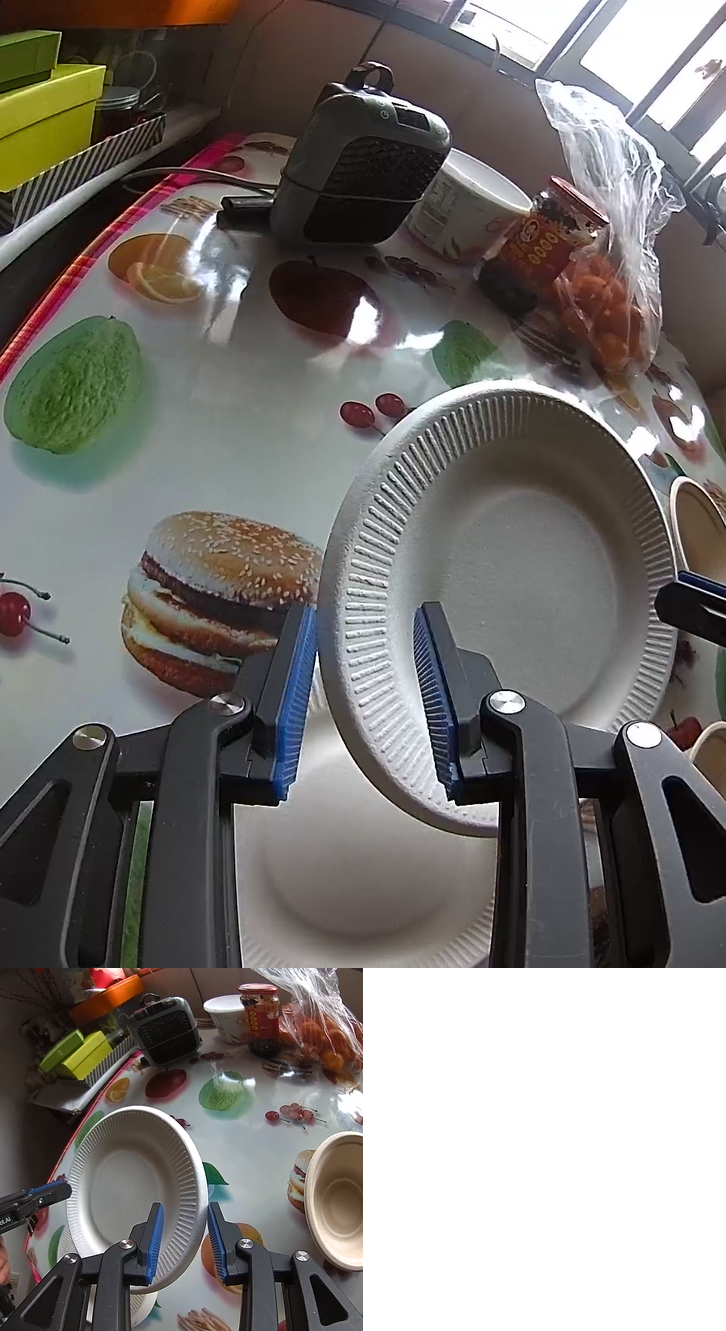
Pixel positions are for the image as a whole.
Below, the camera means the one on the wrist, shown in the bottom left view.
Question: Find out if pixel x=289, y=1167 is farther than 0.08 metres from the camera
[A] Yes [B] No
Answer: [A] Yes

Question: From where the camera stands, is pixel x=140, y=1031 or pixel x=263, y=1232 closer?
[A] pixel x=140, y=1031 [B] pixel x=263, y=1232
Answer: [B] pixel x=263, y=1232

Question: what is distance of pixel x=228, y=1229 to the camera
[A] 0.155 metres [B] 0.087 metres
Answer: [B] 0.087 metres

